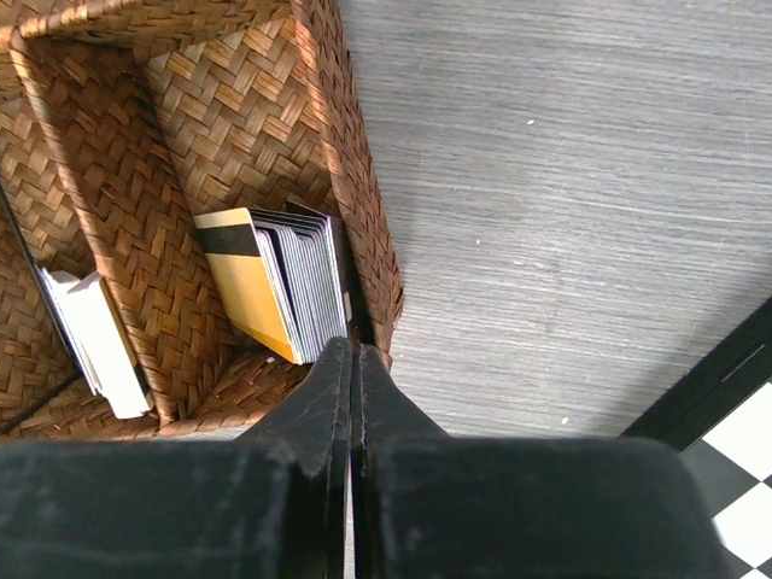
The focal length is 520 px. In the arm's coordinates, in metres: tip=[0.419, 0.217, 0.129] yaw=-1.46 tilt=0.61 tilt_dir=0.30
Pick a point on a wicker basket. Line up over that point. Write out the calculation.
Wicker basket: pixel (162, 111)
Going straight down, the gripper lands at: (378, 281)
Error right in the image ≈ -0.106 m
Error up in the image ≈ 0.070 m
Image right, in the arm's axes = (cos(yaw), sin(yaw)) = (cos(-1.46), sin(-1.46)) = (0.111, -0.994)
Image up, in the arm's axes = (-sin(yaw), cos(yaw)) = (0.994, 0.111)
Move = error right · image right + error up · image up = -0.106 · (0.111, -0.994) + 0.070 · (0.994, 0.111) = (0.058, 0.113) m
Goal = tip + move = (0.419, 0.217) + (0.058, 0.113) = (0.477, 0.330) m
Distance to move = √(0.058² + 0.113²) = 0.127 m
Lined up before the move (within 0.02 m)? 0.127 ≥ 0.02, so no
